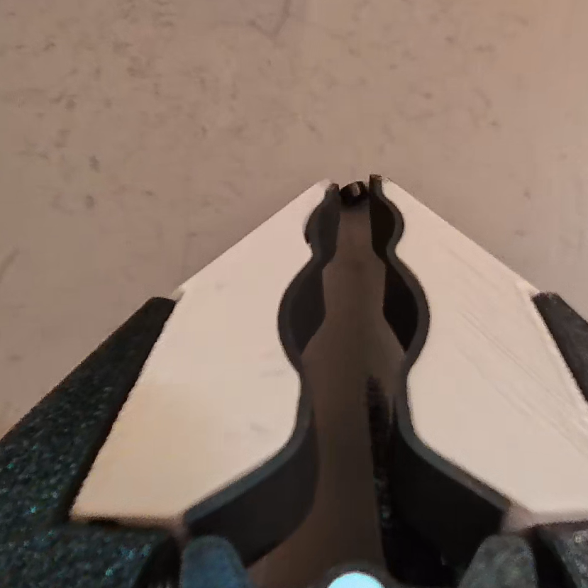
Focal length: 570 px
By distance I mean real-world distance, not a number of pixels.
Measured point to point, point (x=69, y=54) and point (x=347, y=323) are 0.117 metres apart.
Point (x=347, y=323) sits 0.150 metres from the camera.
Given point (x=406, y=257) and point (x=88, y=327), the farther one from the lens is point (x=88, y=327).
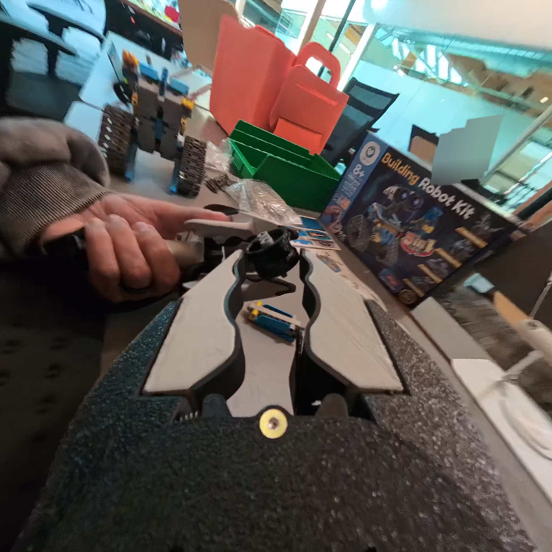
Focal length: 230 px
Measured point to point, point (x=487, y=90) and point (x=249, y=356) are 5.265 metres apart.
Point (x=487, y=90) sits 3.404 metres from the camera.
Given point (x=240, y=325) and point (x=544, y=73), the farther one from the lens is point (x=544, y=73).
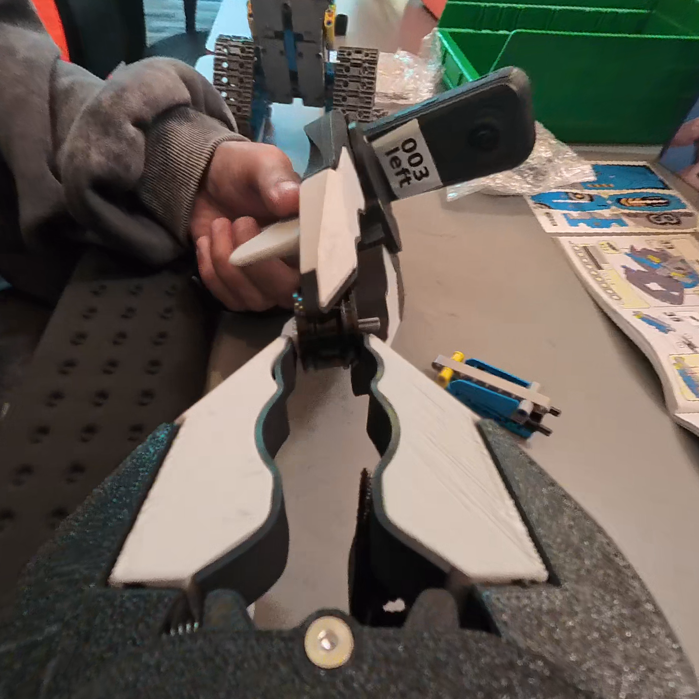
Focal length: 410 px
Measured point to point, point (x=445, y=529) and point (x=101, y=464) are 0.187 metres apart.
Point (x=614, y=288) sits 0.338 metres from the camera.
Given point (x=101, y=464) and point (x=635, y=93), the farther one from the lens is point (x=635, y=93).
